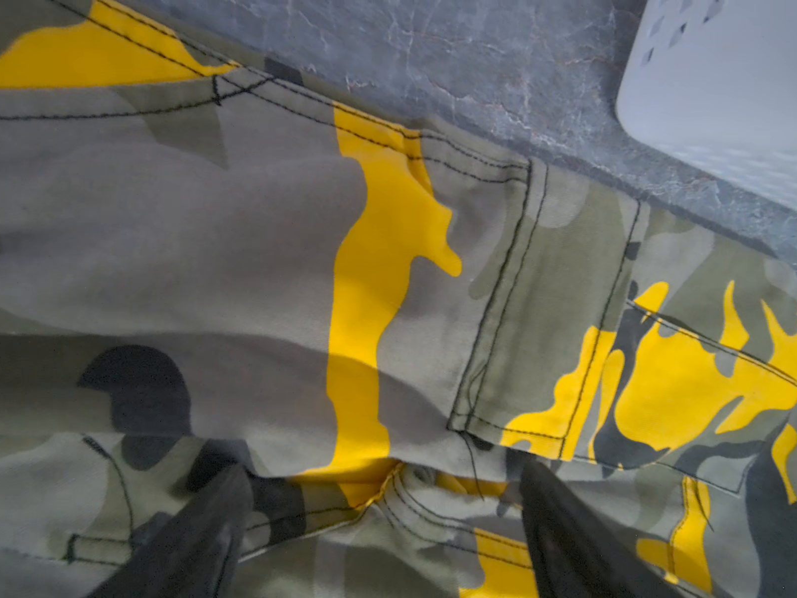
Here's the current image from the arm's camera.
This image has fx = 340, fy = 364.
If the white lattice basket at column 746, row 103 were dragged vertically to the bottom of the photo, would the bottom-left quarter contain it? No
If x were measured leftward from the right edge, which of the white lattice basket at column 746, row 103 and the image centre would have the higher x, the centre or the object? The centre
